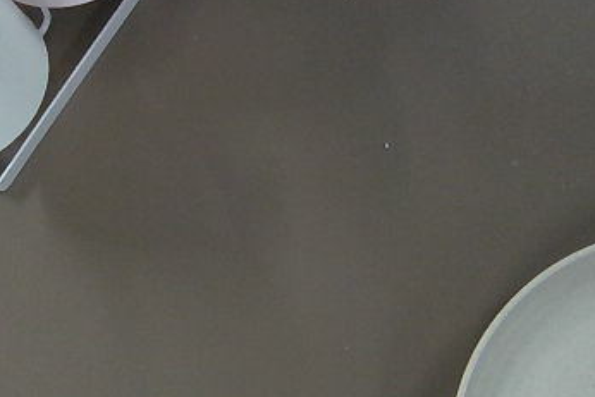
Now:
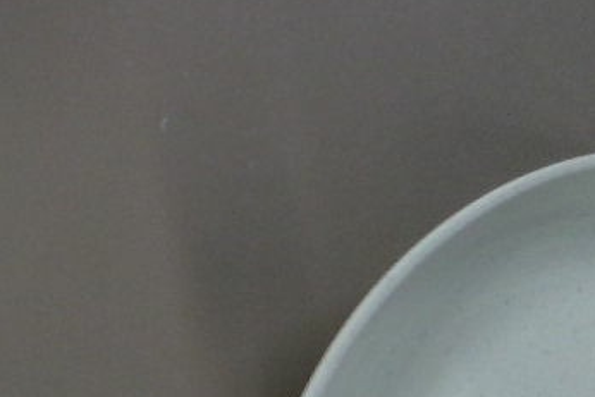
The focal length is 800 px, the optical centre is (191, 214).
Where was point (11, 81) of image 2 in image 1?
[435, 137]
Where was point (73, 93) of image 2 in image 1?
[467, 144]
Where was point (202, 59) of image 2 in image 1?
[537, 127]
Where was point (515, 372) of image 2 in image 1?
out of view
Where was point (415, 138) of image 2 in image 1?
out of view
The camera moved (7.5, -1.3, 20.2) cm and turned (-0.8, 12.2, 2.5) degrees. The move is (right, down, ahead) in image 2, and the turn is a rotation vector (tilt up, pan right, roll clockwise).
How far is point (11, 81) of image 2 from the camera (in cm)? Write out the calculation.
Same point in image 1: (435, 137)
Lens distortion: small
Corrected for the turn = (435, 137) rotated by (0.8, -12.2, -2.5) degrees = (254, 122)
Disparity in x = 254 - 11 = 243 px
Pixels from centre = 254 - 191 = 63 px
Depth = (focal length * move right - pixels from centre * move ahead) / disparity = (800 * 7.5 - 63 * 20.2) / 243 = (6000 - 1272.6) / 243 = 4727.4 / 243 = 19.5 cm
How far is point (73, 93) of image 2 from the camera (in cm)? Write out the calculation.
Same point in image 1: (467, 144)
Lens distortion: small
Corrected for the turn = (467, 144) rotated by (0.8, -12.2, -2.5) degrees = (284, 128)
Disparity in x = 284 - 73 = 211 px
Pixels from centre = 284 - 191 = 93 px
Depth = (focal length * move right - pixels from centre * move ahead) / disparity = (800 * 7.5 - 93 * 20.2) / 211 = (6000 - 1878.6) / 211 = 4121.4 / 211 = 19.5 cm
